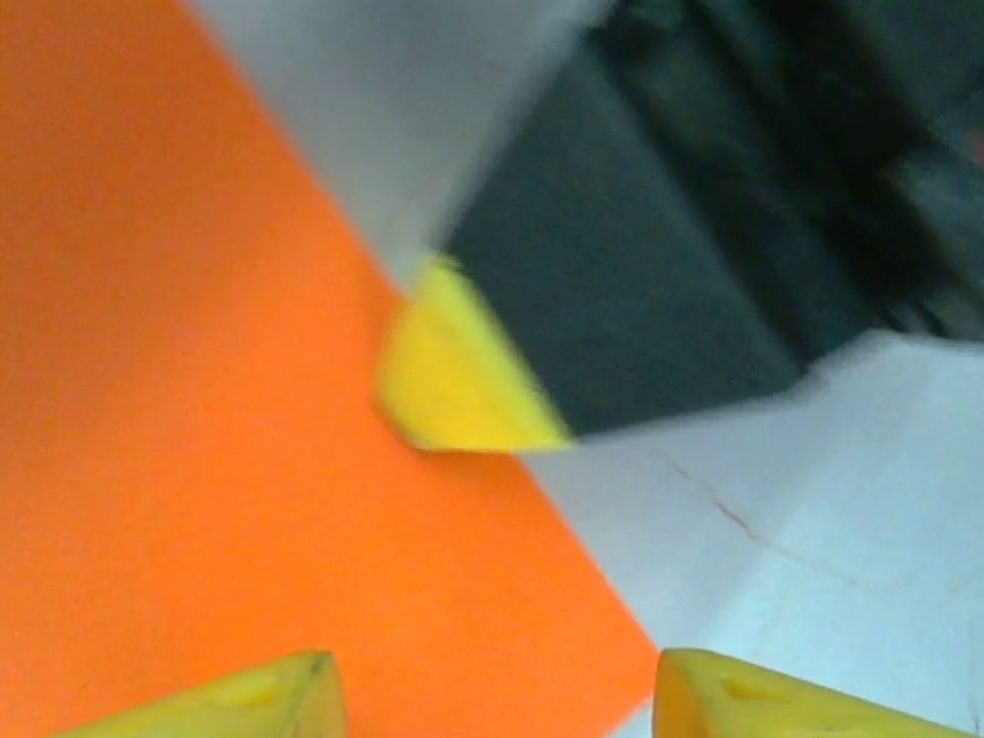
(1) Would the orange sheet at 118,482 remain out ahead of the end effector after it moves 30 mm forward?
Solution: Yes.
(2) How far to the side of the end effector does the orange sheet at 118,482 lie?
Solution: Left 67 mm.
